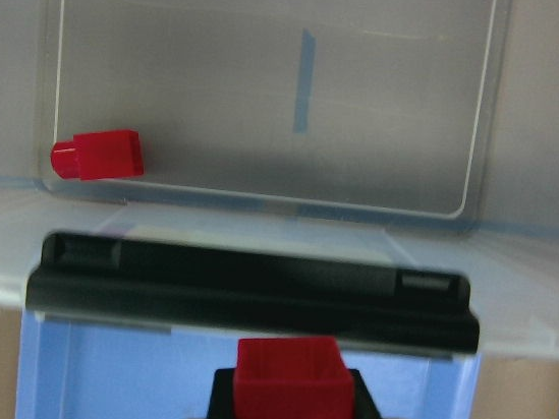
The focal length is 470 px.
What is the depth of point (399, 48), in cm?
34.0
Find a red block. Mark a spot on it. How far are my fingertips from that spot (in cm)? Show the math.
Where the fingertips would meet: at (291, 393), depth ~ 16.0 cm
Red block: at (294, 384), depth ~ 12.6 cm
Forward = object depth - fingertip depth = 12.6 - 16.0 = -3.4 cm
Right of the fingertips ~ -0.2 cm
Down from the fingertips ~ -1.5 cm
Total distance = sqrt(forward**2 + right**2 + down**2) = sqrt((-3.4)**2 + (-0.2)**2 + (-1.5)**2) = 3.7 cm
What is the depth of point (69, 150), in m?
0.32
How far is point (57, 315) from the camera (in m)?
0.19
